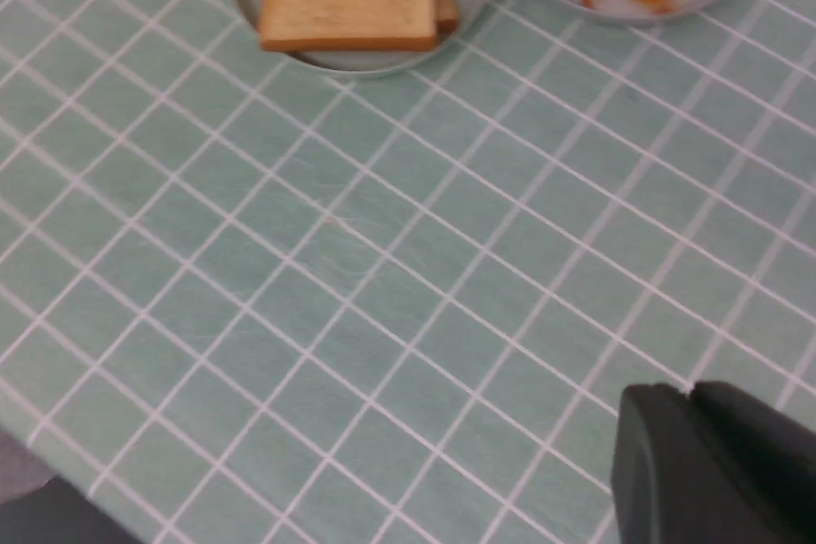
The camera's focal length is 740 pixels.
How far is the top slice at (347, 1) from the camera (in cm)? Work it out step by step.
Actual size ≈ 11.9 cm
Opposite edges: (264, 1), (435, 1)
Size in pixels = 435 − 264 = 171 px
Depth = focal length × actual size / size in pixels = 740 × 11.9 / 171 = 51.5 cm
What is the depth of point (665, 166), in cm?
49.7
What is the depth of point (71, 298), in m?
0.47
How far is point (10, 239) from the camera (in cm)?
48.7
